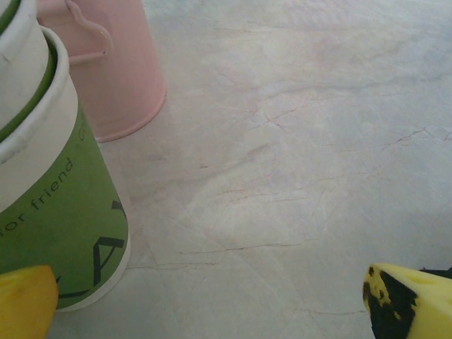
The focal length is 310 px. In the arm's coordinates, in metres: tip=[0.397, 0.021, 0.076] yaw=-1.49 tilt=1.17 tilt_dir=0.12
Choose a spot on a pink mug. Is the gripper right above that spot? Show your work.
Pink mug: pixel (109, 61)
Spot straight below the gripper: (221, 330)
Offset right in the picture ≈ -0.056 m
Offset up in the picture ≈ 0.128 m
Picture right, in the arm's axes = (cos(yaw), sin(yaw)) = (cos(-1.49), sin(-1.49)) = (0.081, -0.997)
Picture up, in the arm's axes = (-sin(yaw), cos(yaw)) = (0.997, 0.081)
Move = offset right * picture right + offset up * picture up = -0.056 * (0.081, -0.997) + 0.128 * (0.997, 0.081) = (0.123, 0.066) m
Goal = tip + move = (0.397, 0.021) + (0.123, 0.066) = (0.520, 0.087) m
Length of the move = sqrt(0.123^2 + 0.066^2) = 0.140 m
Lined up (within 0.02 m)? 0.140 >= 0.02, so no
